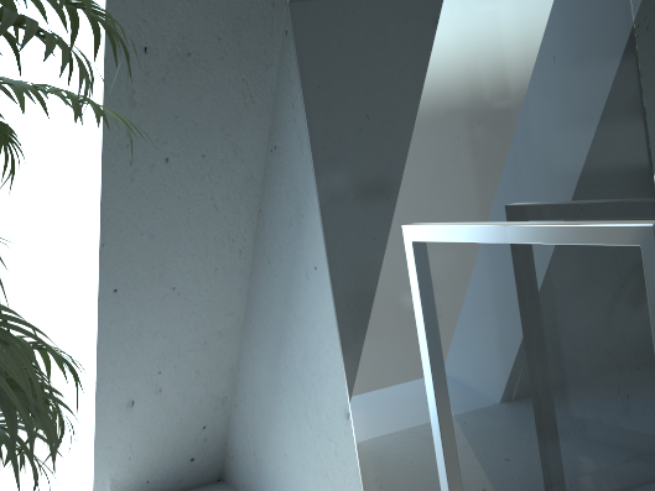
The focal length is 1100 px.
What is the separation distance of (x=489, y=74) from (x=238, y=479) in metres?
1.91

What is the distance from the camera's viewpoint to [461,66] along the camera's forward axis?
1.98 meters

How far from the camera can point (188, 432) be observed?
11.0 feet

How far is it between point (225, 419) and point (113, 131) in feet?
3.90

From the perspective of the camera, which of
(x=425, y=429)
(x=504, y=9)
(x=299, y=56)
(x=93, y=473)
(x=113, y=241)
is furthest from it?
(x=93, y=473)

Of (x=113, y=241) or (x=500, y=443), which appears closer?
(x=500, y=443)

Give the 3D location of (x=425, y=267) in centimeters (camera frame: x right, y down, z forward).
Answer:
(17, 4, 199)

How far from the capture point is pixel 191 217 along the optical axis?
9.21 ft

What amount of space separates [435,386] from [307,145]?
2.59ft

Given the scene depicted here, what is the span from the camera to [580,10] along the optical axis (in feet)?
5.52

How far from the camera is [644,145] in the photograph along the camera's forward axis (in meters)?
1.61

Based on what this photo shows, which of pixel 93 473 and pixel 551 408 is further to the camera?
pixel 93 473

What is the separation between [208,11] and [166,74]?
18 centimetres

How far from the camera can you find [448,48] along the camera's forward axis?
6.56 ft

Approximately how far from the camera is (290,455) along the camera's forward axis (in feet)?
9.87

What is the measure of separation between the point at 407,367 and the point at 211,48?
86cm

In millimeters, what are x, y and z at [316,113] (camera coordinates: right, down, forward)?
(-26, -302, 2507)

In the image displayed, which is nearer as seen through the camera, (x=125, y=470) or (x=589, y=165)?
(x=589, y=165)

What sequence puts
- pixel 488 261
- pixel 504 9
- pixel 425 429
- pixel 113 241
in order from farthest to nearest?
pixel 113 241 → pixel 425 429 → pixel 488 261 → pixel 504 9

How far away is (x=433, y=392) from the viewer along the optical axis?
201 centimetres

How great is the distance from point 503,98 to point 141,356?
5.00 ft

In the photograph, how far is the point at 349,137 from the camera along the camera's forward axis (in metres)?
2.39

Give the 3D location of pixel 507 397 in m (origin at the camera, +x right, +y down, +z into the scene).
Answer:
(0.33, 0.28, 2.04)
